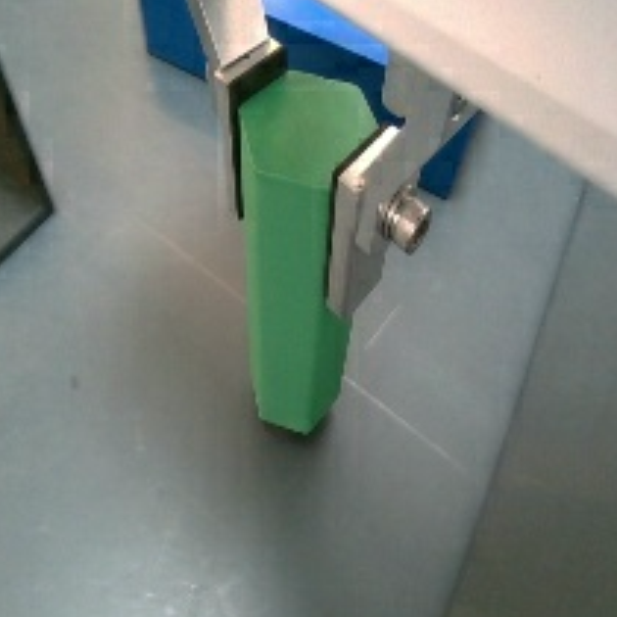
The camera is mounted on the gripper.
**Quick one: the surface at column 171, row 204 or the surface at column 145, row 545, which is farther out from the camera?
Options: the surface at column 145, row 545 | the surface at column 171, row 204**
the surface at column 171, row 204

**How far is the surface at column 86, row 213 to the surface at column 280, row 562?
Options: 7.2in | 15.6in**
7.2in

**Quick one: depth of the surface at column 201, row 539?
Options: 4.3in | 7.2in**
7.2in

**From where this photo was taken, how far away is the surface at column 600, row 553?
Options: 6.0in | 3.5in | 10.1in | 2.1in**
6.0in

**How far does the surface at column 86, row 213 lie from the point of view of this shot?
Options: 10.2in | 4.7in**
10.2in

